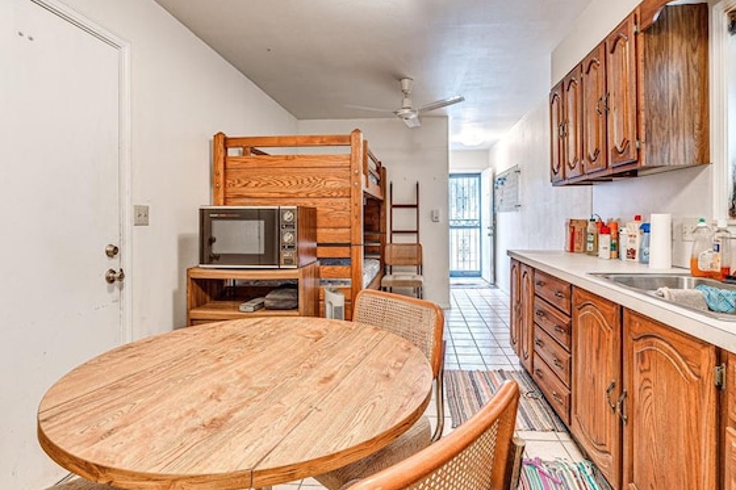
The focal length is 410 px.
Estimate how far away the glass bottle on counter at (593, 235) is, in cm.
274.6
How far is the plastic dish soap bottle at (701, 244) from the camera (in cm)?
174.0
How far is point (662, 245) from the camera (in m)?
2.00
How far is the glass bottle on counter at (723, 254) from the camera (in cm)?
167.4
